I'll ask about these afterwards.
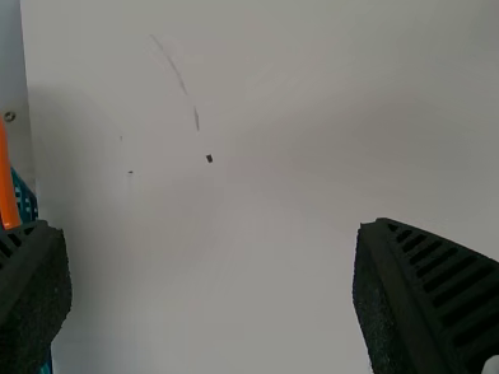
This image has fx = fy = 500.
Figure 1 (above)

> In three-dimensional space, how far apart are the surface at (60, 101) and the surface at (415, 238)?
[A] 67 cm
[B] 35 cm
[B] 35 cm
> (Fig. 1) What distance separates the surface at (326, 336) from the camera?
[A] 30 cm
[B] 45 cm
[A] 30 cm
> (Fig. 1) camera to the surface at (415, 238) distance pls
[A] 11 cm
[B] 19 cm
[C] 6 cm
[A] 11 cm
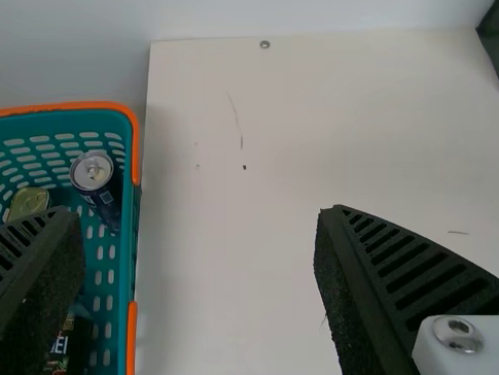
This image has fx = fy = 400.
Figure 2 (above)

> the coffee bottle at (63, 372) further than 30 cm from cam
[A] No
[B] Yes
[B] Yes
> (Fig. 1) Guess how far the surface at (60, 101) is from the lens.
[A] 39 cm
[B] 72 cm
[A] 39 cm
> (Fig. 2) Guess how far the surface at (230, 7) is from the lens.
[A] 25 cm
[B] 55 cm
[B] 55 cm
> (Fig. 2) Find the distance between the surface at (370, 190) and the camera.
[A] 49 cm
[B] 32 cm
[A] 49 cm
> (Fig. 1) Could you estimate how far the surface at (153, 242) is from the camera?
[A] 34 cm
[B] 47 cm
[A] 34 cm
